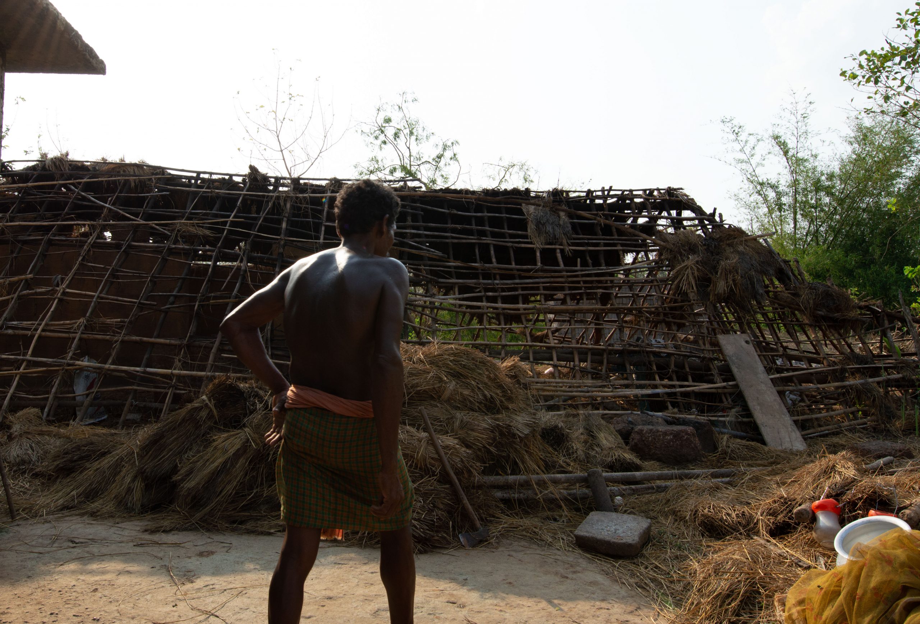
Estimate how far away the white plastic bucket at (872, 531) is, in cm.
239.6
